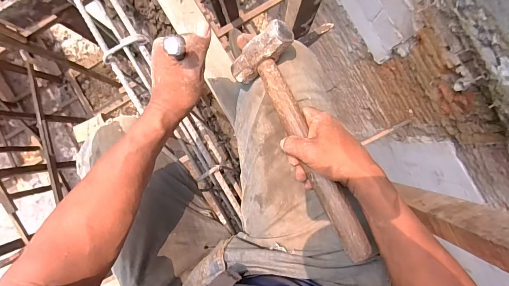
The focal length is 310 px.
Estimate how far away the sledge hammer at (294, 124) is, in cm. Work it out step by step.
Edge pixels: (268, 24), (356, 262)
True size across the line of sight ≈ 32.5 cm
Size in the image = √((356 − 268)² + (262 − 24)²) = 254 px
Distance from the camera = focal length × true size / size in the image = 310 × 32.5 / 254 = 39.7 cm
